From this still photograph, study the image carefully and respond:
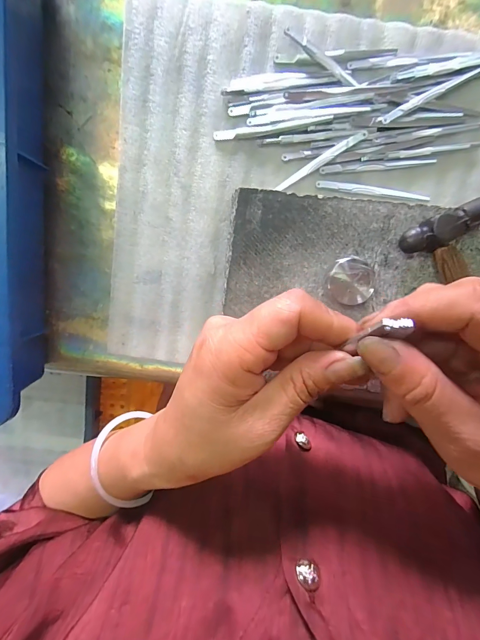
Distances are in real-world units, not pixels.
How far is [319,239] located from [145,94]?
0.205 meters

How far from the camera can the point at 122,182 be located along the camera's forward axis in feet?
0.999

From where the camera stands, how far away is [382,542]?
0.610ft

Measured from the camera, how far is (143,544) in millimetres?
187

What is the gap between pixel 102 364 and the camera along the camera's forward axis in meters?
0.329

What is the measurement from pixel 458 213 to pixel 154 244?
9.81 inches

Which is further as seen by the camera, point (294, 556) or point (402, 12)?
point (402, 12)

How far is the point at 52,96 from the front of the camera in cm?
29.4

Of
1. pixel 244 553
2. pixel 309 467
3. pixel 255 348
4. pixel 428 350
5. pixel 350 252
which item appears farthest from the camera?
pixel 350 252

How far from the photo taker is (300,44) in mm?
277

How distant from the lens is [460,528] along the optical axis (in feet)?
0.642

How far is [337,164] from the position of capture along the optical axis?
0.291m

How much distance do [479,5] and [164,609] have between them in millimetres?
493

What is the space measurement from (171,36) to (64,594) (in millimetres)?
409

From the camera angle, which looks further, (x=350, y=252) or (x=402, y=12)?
(x=402, y=12)

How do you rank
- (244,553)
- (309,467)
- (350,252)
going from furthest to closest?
(350,252)
(309,467)
(244,553)

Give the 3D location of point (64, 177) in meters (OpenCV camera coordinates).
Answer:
(-0.164, -0.133, 0.305)

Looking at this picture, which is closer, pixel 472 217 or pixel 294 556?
pixel 294 556

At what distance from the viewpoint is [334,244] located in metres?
0.252

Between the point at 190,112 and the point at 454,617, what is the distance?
38.5 cm

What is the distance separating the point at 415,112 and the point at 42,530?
43.6 centimetres

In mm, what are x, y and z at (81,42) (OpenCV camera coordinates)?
(-140, -245, 289)

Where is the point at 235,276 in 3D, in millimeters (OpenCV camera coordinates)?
(-3, -34, 258)
